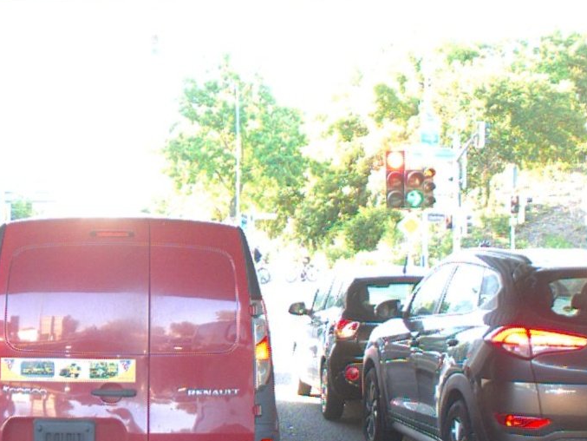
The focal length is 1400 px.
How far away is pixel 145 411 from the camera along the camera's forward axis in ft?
23.6

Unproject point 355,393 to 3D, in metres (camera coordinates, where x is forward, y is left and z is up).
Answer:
(14.02, -0.60, -1.63)

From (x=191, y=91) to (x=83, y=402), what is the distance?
68.7m

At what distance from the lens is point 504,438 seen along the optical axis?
28.8ft

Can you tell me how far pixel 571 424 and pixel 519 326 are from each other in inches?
24.9

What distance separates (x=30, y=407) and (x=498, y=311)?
337cm

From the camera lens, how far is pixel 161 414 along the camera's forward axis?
7.21 m

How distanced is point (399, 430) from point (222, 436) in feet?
15.3

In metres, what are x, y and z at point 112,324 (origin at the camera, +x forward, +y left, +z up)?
(7.21, 0.94, -0.51)

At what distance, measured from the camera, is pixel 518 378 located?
882 cm

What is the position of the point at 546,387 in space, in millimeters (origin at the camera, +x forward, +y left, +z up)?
(8637, -1504, -957)

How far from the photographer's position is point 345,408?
14.2m

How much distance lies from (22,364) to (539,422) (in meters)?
3.17

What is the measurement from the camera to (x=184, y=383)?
723cm

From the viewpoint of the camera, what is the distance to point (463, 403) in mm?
9477

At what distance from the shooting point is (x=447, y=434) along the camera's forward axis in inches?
389

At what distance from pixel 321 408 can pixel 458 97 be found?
6039 cm

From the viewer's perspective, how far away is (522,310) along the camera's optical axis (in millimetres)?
8928
